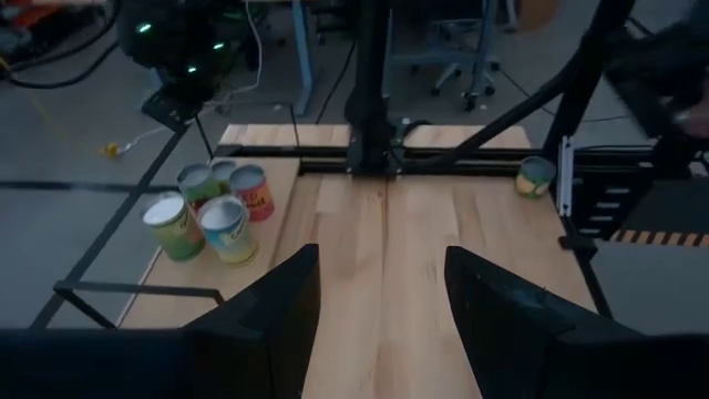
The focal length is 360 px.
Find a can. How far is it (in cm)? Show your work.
Position in the image: (166, 215)
Edges: (155, 199), (195, 255)
Apparent span = √((195 - 155)² + (255 - 199)²) = 69 px
Real span ≈ 11.1 cm
Distance from the camera = focal length × real span / apparent span = 360 × 11.1 / 69 = 57.9 cm
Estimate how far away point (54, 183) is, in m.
2.16
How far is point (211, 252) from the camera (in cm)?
61.3
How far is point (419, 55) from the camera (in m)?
2.25
